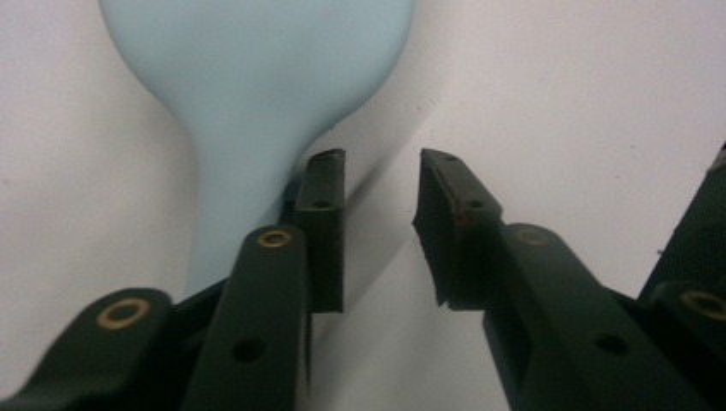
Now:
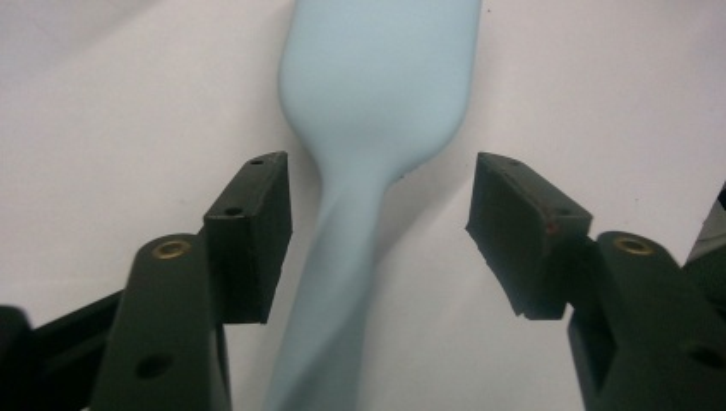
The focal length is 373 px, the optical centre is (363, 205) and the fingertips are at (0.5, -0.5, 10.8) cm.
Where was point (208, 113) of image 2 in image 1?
[29, 42]
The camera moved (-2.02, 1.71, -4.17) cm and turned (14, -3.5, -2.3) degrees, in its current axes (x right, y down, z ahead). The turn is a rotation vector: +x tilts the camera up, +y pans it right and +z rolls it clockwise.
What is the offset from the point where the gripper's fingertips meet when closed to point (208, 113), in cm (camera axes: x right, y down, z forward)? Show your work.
Same point in image 1: (29, 42)
Lens distortion: small
Without the rotation = (29, 42) rotated by (-14, 3.5, 2.3) degrees = (94, 136)
Parallax in x = 94 − 208 = -114 px
Pixels from centre = 94 − 363 = -269 px
Depth = (focal length × move right − pixels from centre × move ahead) ÷ parallax = (373 × (-2.02) − (-269) × (-4.17)) ÷ (-114) = (-753.46 − 1121.73) ÷ (-114) = -1875.19 ÷ (-114) = 16.4 cm
Right of the camera = (x − centre x) × depth ÷ focal length = (208 − 363) × 16.4 ÷ 373 = -6.8 cm
Down from the camera = (y − centre y) × depth ÷ focal length = (113 − 205) × 16.4 ÷ 373 = -4.0 cm
From the fingertips = (right, down, depth) − fingertips = (-6.8, -4.0, 16.4) − (0.5, -0.5, 10.8) = (-7.3, -3.5, 5.6) cm
Between the fingers? no
